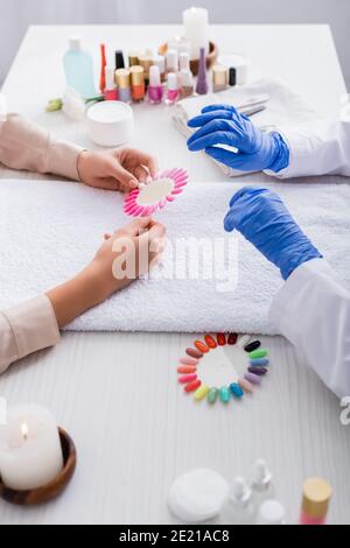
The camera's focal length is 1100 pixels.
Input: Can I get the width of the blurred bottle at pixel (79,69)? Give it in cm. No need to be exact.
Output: Roughly 6 centimeters.
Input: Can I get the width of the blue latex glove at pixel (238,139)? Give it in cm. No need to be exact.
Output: Roughly 10 centimeters.
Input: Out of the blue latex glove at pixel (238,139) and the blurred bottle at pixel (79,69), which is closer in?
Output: The blue latex glove.
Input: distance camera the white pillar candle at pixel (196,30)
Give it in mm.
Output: Roughly 2493 millimeters.
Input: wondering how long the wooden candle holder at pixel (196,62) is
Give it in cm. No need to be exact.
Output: Roughly 13 centimeters.
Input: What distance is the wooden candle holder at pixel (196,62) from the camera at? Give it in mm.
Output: Roughly 2503 millimeters.
